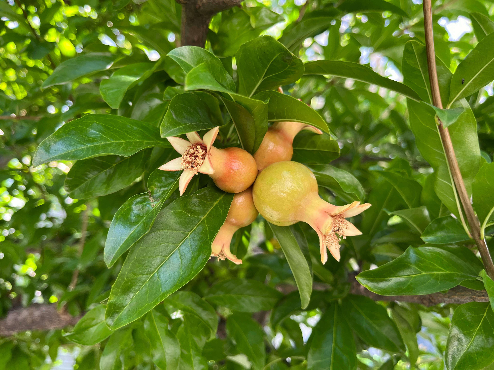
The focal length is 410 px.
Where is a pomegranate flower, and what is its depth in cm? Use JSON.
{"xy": [191, 156], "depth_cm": 18.8}
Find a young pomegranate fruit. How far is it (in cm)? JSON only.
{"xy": [303, 204], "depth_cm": 19.4}
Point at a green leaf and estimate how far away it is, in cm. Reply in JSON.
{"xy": [167, 254], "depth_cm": 18.8}
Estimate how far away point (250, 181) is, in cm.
20.0
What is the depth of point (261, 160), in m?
0.211
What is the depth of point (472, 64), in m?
0.204
